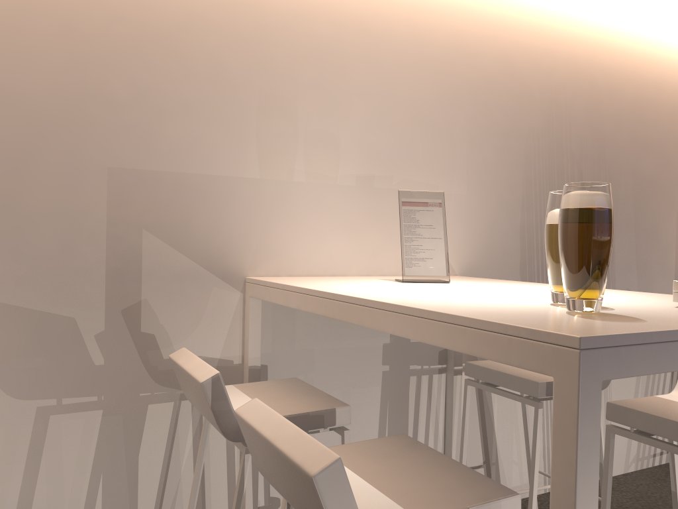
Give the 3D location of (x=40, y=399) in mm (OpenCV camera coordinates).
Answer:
(-953, 463, 1871)

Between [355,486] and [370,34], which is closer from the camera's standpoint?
[355,486]

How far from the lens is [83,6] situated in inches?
74.9

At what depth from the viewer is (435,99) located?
257 cm

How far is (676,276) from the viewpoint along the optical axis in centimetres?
339

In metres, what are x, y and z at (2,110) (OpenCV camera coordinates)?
(-1.03, -0.44, 1.80)

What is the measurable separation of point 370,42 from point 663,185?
6.54 feet

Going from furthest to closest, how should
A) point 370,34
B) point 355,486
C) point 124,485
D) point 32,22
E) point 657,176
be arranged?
point 657,176 > point 370,34 > point 124,485 > point 32,22 > point 355,486

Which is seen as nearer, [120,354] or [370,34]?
[120,354]

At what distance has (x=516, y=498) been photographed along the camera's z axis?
1115 mm

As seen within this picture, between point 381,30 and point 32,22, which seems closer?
point 32,22

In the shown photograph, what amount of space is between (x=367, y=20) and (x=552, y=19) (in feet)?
3.50

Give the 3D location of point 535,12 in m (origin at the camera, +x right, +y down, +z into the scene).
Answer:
(0.95, -1.17, 2.83)

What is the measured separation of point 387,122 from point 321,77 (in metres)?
0.34

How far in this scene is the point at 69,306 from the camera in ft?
6.25

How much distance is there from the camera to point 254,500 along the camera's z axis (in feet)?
7.11

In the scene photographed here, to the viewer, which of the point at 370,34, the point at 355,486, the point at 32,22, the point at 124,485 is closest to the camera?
the point at 355,486

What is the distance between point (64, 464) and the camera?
6.26 feet

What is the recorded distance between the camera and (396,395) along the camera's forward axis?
251cm

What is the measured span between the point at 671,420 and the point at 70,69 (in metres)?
2.10

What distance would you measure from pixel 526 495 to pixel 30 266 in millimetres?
2433

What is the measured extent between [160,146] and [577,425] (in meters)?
1.64

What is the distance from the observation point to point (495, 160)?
273cm
